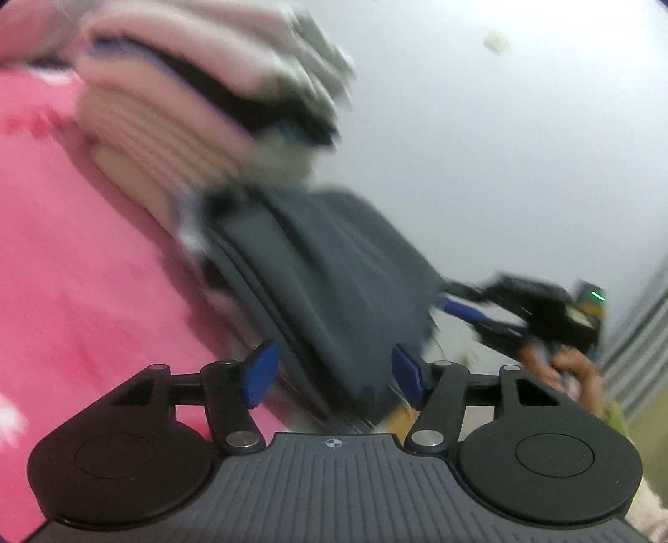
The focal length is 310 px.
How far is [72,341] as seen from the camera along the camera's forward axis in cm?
13.1

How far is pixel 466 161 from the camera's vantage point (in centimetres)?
101.4

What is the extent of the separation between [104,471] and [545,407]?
0.340 feet

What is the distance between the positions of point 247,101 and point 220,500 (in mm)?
241

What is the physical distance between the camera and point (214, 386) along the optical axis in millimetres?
82

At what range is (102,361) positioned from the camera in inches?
5.45

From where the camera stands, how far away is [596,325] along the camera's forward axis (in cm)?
24.2

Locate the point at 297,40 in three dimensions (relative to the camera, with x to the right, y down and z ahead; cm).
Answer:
(-2.9, -17.5, 18.5)

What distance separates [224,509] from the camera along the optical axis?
4.0 centimetres

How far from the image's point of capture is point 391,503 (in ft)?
0.14

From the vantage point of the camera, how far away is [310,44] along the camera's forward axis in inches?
8.01

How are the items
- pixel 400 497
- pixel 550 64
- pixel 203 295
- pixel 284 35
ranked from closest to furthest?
pixel 400 497, pixel 284 35, pixel 203 295, pixel 550 64

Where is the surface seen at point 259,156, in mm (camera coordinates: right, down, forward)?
(-65, -102, 251)

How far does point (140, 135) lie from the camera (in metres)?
0.24

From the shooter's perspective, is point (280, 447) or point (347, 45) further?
point (347, 45)

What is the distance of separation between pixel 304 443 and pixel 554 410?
2.50 inches

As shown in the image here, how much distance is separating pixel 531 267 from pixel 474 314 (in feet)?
2.84

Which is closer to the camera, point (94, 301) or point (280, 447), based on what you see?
point (280, 447)

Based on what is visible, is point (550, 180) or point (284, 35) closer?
point (284, 35)

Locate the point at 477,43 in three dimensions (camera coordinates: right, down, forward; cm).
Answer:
(55.7, -90.9, 88.5)

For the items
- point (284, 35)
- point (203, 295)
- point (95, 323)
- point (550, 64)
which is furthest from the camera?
point (550, 64)

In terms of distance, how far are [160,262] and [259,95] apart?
15.9 cm

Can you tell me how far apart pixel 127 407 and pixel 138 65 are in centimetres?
31.2
